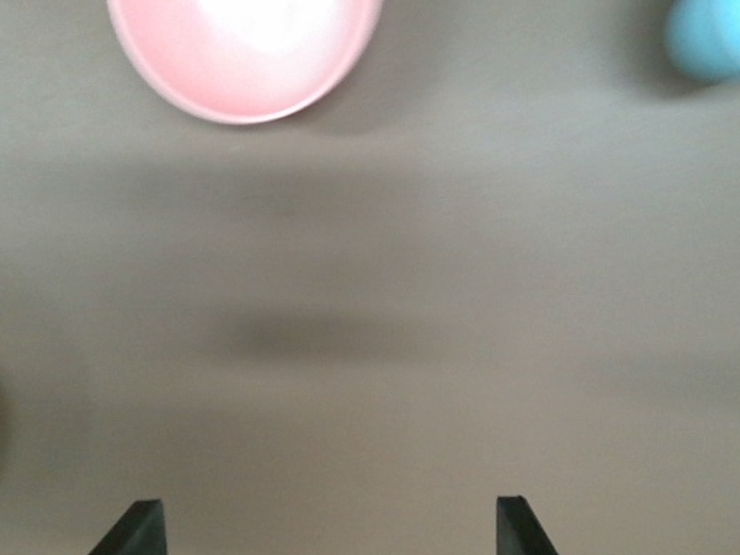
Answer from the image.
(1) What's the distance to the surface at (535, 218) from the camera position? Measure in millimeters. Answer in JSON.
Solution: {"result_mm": 338}
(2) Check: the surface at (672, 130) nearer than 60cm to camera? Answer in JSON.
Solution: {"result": true}
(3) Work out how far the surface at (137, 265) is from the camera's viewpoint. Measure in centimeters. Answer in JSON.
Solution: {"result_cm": 37.5}
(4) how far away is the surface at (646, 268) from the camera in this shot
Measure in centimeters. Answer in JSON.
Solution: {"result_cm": 33.6}
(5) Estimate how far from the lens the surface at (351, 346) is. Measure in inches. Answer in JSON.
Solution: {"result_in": 14.5}
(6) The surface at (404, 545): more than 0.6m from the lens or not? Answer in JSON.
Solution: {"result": false}
